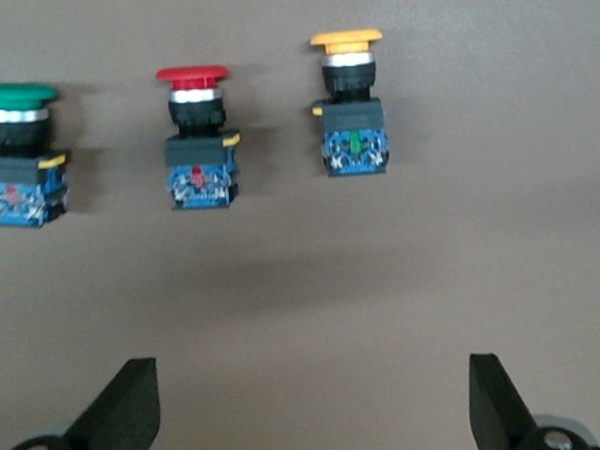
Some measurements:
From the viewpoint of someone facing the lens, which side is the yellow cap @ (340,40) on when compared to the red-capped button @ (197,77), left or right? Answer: Left.
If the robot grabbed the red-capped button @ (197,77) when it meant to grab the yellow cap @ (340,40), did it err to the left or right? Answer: Left.
